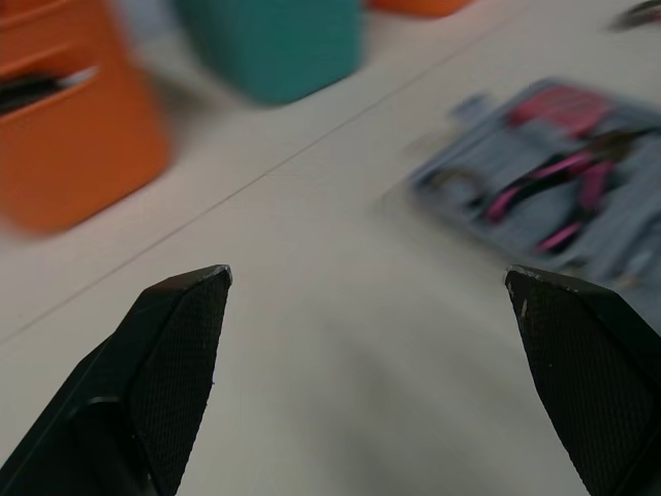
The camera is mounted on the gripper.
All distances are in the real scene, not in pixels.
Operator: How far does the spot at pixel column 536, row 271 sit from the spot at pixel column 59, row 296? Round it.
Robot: 13 inches
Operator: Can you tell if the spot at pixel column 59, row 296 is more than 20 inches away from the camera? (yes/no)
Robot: No
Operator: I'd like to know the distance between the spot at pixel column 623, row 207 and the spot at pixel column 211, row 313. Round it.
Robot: 11 inches
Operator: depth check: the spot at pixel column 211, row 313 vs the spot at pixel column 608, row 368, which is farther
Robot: The spot at pixel column 211, row 313
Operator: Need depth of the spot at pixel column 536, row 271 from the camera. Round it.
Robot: 4 inches
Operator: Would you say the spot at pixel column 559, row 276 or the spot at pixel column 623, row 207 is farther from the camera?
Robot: The spot at pixel column 623, row 207
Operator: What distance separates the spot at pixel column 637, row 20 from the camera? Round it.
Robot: 18 inches
